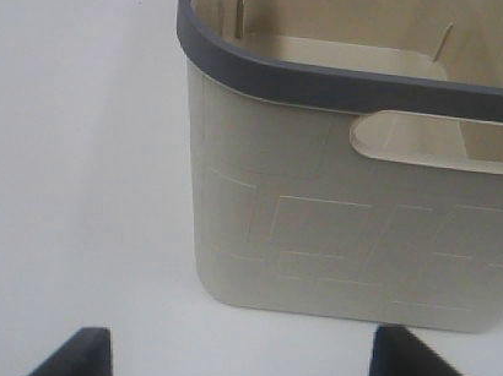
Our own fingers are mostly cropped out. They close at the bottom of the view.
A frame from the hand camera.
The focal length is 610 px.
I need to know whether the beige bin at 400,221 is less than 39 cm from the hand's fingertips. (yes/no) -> Yes
